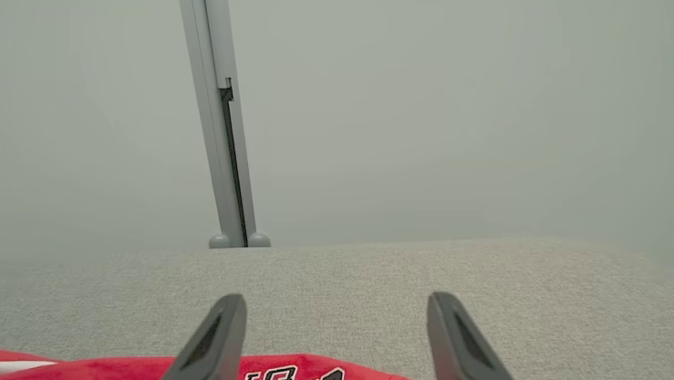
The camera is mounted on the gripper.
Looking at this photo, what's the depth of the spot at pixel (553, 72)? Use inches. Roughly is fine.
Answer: About 29 inches
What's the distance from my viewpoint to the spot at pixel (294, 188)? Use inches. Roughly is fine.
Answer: About 31 inches
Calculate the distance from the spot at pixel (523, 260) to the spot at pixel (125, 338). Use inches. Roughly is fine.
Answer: About 14 inches
